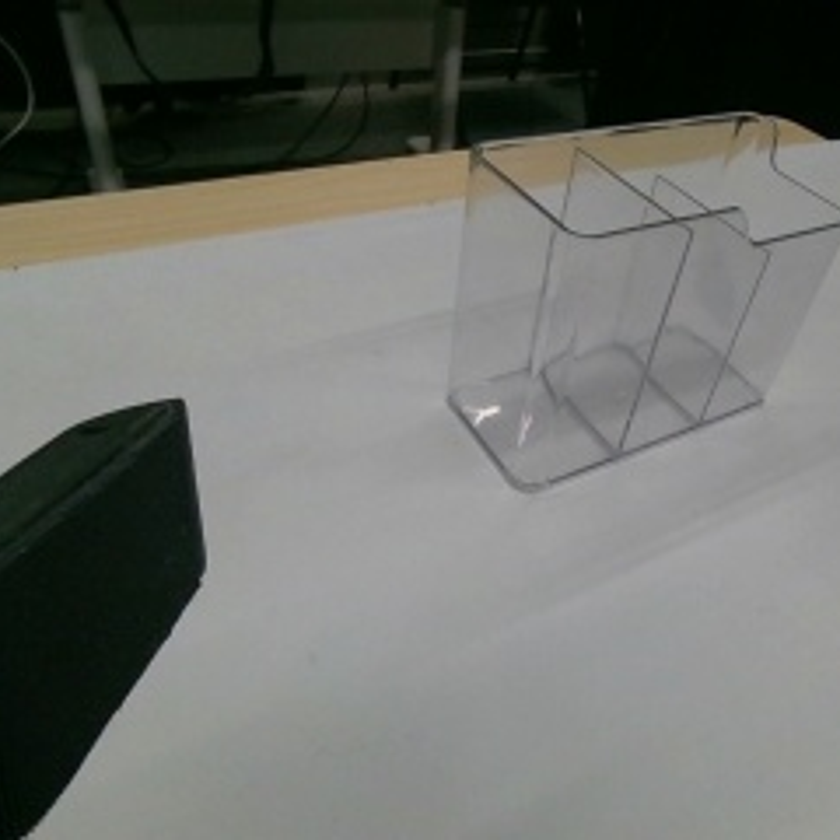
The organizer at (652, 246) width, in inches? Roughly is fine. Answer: 5
